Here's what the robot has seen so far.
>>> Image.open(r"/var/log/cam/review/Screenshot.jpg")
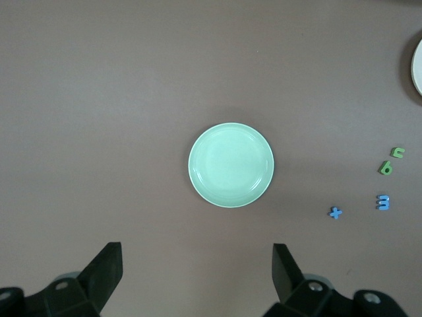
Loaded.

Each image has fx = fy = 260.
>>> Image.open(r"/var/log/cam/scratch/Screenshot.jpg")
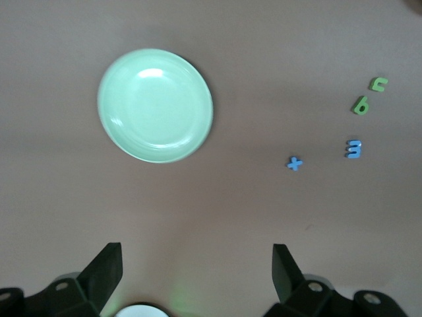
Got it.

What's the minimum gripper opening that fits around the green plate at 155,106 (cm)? 20.3
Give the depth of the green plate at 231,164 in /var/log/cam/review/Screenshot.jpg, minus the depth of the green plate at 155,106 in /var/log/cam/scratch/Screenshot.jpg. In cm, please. 14.6
